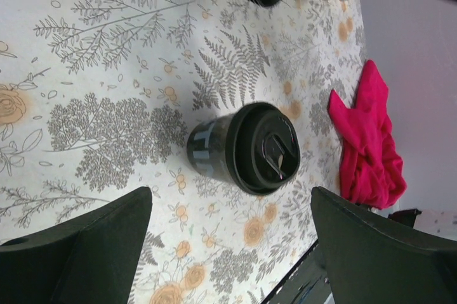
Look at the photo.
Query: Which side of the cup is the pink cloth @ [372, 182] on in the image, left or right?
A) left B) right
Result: B)
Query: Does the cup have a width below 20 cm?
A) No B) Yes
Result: B)
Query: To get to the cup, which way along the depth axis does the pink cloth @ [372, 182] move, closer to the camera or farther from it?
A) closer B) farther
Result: A)
